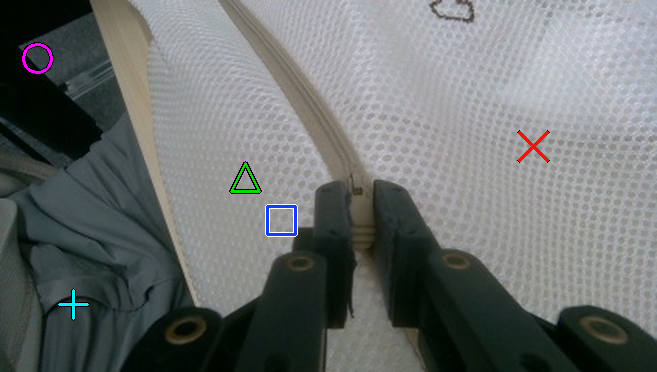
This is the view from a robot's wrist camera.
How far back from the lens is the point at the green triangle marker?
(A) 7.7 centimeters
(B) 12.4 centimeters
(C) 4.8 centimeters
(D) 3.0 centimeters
(B) 12.4 centimeters
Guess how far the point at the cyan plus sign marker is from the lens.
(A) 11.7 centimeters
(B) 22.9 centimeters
(B) 22.9 centimeters
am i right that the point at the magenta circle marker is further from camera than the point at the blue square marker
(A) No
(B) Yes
(B) Yes
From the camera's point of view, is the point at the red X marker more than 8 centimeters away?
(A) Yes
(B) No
(A) Yes
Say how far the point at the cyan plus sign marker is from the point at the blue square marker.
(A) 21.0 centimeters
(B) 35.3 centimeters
(A) 21.0 centimeters
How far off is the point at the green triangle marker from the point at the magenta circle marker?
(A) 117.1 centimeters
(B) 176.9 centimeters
(B) 176.9 centimeters
